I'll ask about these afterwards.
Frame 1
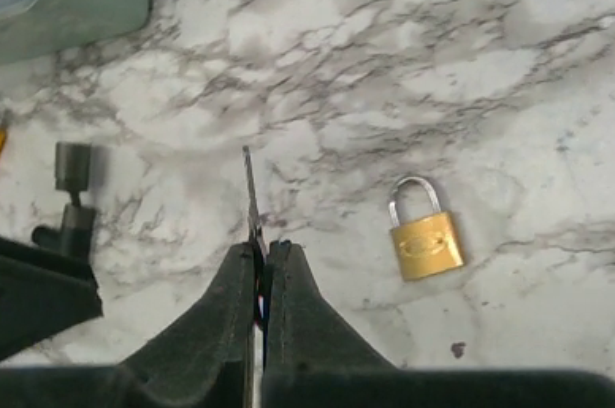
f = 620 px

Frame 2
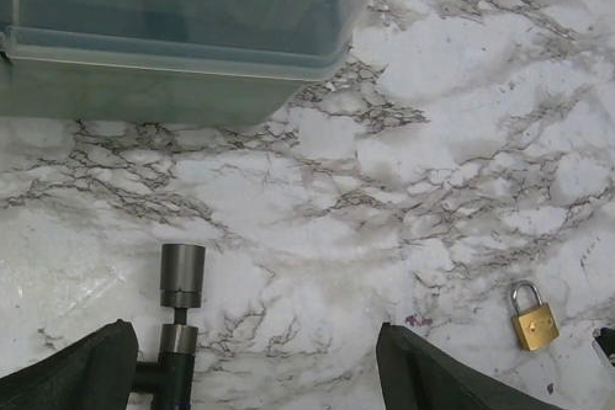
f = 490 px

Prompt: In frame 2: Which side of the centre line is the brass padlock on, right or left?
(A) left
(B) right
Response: B

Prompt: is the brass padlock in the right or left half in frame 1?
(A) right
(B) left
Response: A

